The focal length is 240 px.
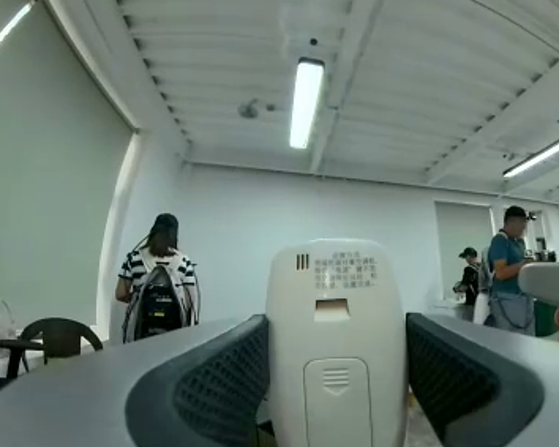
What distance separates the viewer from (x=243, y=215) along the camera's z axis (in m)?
3.78

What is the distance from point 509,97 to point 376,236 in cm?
280.0

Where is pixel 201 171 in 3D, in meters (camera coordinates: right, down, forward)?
(-1.310, -0.839, 3.957)

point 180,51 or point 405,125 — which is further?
point 405,125

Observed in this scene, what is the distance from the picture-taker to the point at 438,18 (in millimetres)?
1233

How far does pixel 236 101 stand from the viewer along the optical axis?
273.4 centimetres

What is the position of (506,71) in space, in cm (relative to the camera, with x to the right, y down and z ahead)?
(221.5, -154.9, 143.0)

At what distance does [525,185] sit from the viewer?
138.83 inches

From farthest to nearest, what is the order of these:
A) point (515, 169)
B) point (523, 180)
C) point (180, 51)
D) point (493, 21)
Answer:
point (523, 180), point (515, 169), point (180, 51), point (493, 21)

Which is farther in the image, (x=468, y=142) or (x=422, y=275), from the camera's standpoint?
(x=422, y=275)

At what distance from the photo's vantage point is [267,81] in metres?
2.34

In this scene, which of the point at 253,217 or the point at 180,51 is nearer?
the point at 180,51

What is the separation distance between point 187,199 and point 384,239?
3.27m

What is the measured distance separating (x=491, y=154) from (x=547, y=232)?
12.015 ft

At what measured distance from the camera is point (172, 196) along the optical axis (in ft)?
12.29

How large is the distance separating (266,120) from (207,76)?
94.6cm

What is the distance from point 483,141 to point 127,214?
4.63 metres

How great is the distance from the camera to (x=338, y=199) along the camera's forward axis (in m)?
3.84

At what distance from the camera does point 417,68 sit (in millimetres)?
1785

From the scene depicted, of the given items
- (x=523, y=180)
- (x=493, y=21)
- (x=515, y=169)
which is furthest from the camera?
(x=523, y=180)

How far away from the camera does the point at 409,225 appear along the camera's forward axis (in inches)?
147.63

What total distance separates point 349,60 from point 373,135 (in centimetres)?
147.9

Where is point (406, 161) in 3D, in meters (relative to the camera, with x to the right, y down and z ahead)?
(2.096, -1.030, 3.514)
